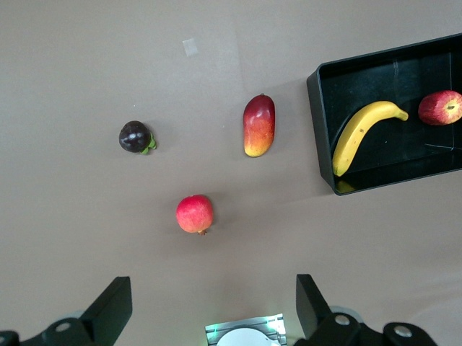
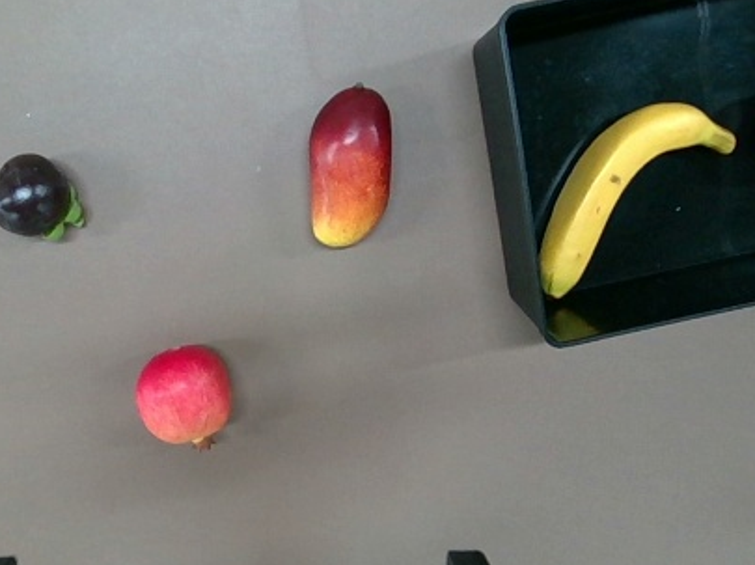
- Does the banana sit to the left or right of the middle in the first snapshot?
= right
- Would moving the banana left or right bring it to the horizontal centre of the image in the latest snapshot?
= left
